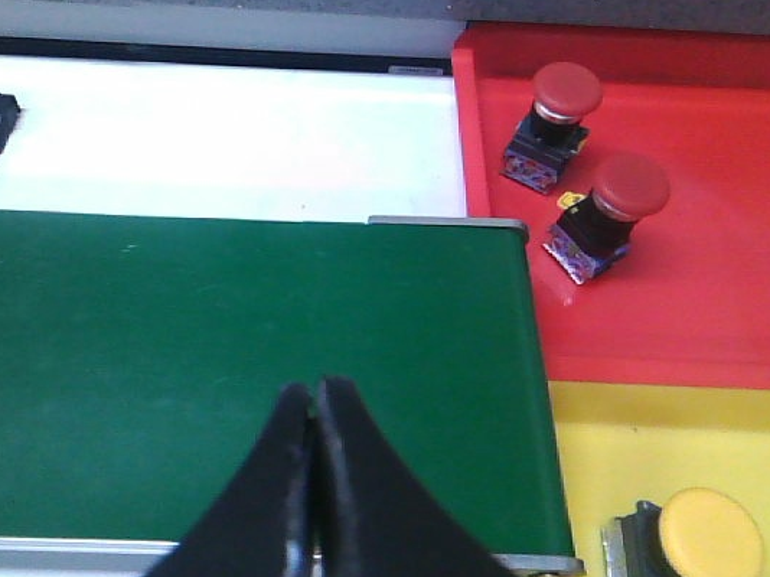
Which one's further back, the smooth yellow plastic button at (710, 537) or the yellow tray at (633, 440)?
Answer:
That would be the yellow tray.
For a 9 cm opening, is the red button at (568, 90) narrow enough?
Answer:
Yes.
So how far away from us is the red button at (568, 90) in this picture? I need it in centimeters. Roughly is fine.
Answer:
Looks like 38 cm.
